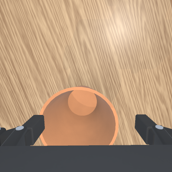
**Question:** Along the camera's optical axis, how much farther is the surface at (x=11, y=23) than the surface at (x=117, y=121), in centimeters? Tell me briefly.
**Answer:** 8.0 cm more distance.

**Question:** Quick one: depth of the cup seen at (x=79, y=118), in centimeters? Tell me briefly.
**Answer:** Maybe 20.7 cm.

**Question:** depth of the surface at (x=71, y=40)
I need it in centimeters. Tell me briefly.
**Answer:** Roughly 20.4 cm.

